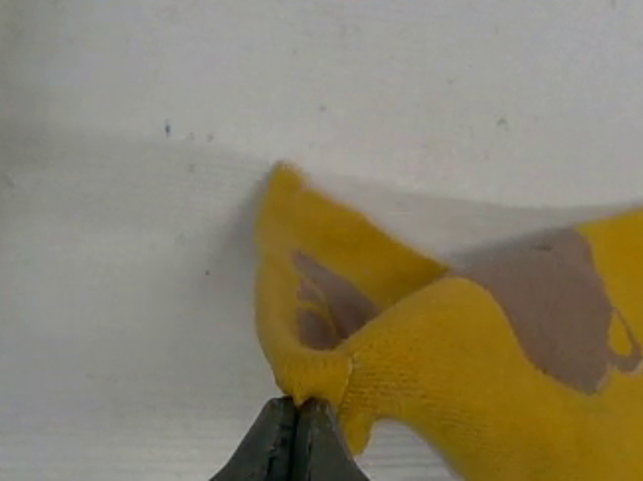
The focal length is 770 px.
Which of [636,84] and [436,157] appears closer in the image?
[436,157]

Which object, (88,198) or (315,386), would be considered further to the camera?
(88,198)

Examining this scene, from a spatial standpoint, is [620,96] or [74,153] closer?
[74,153]

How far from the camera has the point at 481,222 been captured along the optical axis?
1.209 feet

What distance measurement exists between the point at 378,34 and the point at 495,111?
67mm

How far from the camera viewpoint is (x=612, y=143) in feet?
1.274

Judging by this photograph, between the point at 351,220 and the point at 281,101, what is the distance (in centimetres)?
6.1

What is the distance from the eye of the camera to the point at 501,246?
0.371m

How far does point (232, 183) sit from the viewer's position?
34.0 centimetres

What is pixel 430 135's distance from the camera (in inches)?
14.34

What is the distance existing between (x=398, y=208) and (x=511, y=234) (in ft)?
0.194

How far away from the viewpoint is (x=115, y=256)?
1.072 feet

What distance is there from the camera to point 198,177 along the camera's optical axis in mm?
337

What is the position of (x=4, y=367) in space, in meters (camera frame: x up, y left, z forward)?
(-0.052, 0.129, 0.314)

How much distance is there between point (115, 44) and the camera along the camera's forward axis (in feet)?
1.085

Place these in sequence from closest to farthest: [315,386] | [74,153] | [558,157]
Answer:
[315,386] < [74,153] < [558,157]

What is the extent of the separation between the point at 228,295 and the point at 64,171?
0.085 meters

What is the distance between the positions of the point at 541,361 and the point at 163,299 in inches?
6.43

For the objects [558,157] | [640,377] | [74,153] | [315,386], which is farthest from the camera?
[558,157]

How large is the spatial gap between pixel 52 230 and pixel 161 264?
0.151 ft

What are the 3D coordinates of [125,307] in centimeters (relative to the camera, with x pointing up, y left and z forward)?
(-2.9, 8.2, 32.7)

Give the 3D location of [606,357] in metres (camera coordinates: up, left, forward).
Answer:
(-0.054, -0.131, 0.347)

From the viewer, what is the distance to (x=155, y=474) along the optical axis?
1.071ft
